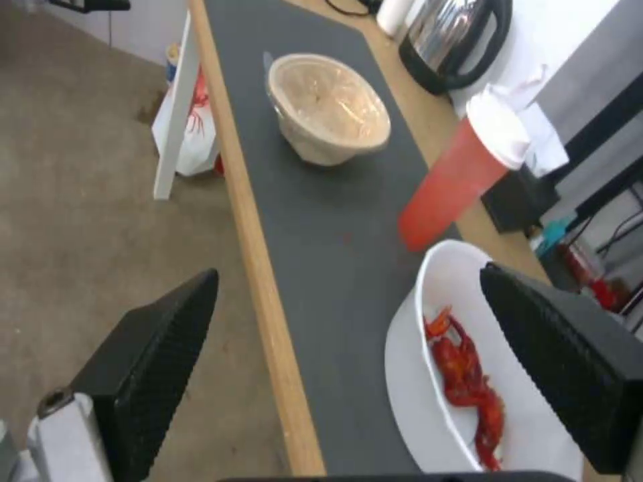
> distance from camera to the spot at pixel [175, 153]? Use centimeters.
111.7cm
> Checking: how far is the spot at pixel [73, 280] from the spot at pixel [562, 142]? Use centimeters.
146.1cm
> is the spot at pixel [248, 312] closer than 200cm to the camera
yes
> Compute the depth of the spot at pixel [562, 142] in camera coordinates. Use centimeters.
87.9cm
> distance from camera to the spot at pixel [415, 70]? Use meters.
0.838m
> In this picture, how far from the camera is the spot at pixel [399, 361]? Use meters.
0.360m
